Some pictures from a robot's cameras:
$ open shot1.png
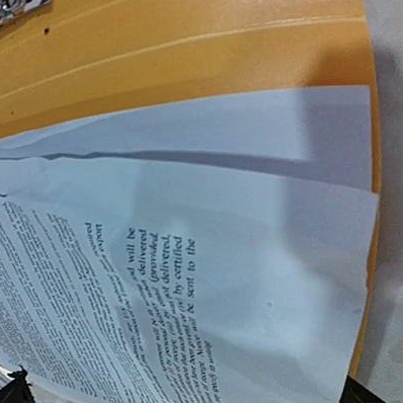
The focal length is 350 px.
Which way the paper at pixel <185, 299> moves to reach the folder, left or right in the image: left.
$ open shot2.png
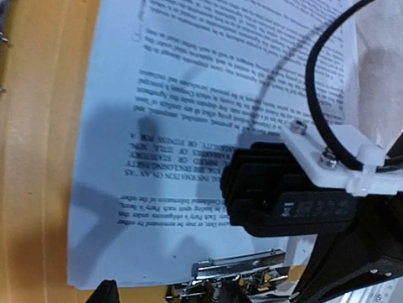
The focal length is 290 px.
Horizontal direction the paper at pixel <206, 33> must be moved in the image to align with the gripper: left.
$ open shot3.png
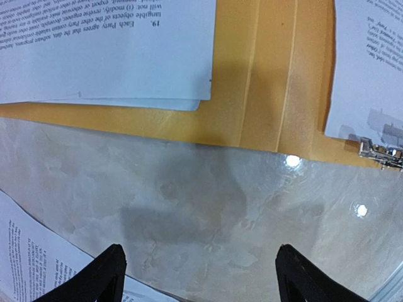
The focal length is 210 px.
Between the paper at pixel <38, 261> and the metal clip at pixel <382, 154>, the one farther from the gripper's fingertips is the paper.
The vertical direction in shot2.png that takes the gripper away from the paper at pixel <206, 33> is down.
